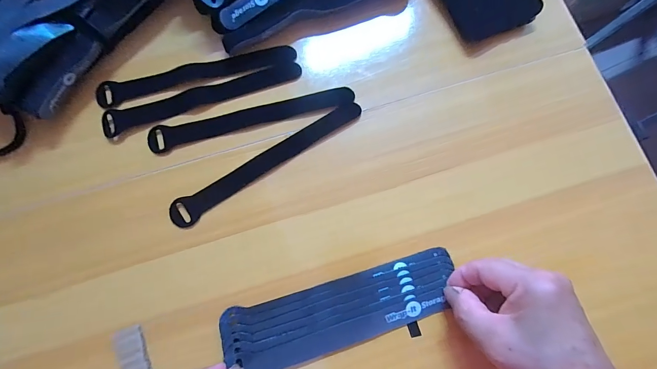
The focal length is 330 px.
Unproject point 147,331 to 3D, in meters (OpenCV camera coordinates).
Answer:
(-0.167, 0.136, 0.300)

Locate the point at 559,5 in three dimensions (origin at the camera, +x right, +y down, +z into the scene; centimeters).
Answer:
(23.5, -18.2, 33.1)

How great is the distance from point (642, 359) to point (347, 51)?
373 mm

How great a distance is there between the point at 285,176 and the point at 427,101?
155 millimetres

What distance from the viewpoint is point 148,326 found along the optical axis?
0.30 meters

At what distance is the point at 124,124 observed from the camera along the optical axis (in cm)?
30.9

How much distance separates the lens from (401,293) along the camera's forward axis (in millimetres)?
271

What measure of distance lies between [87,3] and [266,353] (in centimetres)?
33.9

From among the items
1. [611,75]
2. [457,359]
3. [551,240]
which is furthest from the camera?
[611,75]

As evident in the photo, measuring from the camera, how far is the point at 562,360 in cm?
19.6

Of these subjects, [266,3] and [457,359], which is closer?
[457,359]

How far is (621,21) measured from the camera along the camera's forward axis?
2.620 ft

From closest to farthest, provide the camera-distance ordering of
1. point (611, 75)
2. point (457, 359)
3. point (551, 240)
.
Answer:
point (457, 359) → point (551, 240) → point (611, 75)

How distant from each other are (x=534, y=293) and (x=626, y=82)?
1.14 metres

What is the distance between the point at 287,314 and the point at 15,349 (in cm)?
23.3

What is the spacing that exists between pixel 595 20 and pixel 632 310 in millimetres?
911

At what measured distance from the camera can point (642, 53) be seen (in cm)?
90.3

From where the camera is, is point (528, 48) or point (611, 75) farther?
point (611, 75)

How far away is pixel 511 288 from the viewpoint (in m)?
0.22

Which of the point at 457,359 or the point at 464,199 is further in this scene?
the point at 464,199

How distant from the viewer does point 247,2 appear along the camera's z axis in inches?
12.01

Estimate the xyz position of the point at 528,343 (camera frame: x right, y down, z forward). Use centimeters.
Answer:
(12.6, 10.0, 20.5)

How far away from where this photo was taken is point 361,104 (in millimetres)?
314
